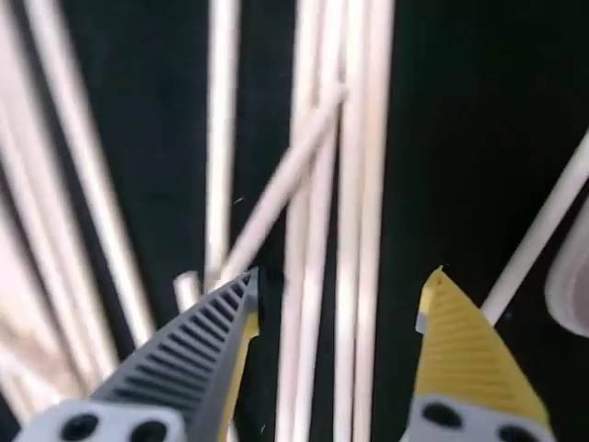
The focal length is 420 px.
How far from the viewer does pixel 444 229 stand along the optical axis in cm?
12.1

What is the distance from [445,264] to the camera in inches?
4.92

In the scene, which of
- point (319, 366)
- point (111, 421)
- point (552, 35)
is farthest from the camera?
point (319, 366)

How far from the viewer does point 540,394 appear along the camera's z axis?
0.142 m

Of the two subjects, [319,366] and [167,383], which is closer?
[167,383]

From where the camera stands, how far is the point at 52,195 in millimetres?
119

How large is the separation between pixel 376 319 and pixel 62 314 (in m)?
0.100

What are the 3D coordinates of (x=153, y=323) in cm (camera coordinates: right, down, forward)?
(-4.2, 3.5, 13.5)

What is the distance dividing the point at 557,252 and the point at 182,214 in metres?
0.110

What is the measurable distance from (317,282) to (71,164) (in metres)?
0.078

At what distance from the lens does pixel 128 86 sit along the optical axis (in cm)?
10.9

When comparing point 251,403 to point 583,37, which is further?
point 251,403

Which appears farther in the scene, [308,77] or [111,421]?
[308,77]

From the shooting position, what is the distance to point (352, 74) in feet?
0.350

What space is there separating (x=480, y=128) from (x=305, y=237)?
56 mm

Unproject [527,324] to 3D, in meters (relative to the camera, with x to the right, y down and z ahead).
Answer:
(0.076, 0.034, 0.132)

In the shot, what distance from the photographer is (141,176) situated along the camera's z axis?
0.117 metres

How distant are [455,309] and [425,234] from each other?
25 mm

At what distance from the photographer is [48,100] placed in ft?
0.365

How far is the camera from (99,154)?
0.116 meters

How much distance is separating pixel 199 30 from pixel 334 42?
0.034 m

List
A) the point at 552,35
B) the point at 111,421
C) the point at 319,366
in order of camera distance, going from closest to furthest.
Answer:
1. the point at 111,421
2. the point at 552,35
3. the point at 319,366

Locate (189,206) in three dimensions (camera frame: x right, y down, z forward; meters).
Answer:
(-0.027, -0.003, 0.120)
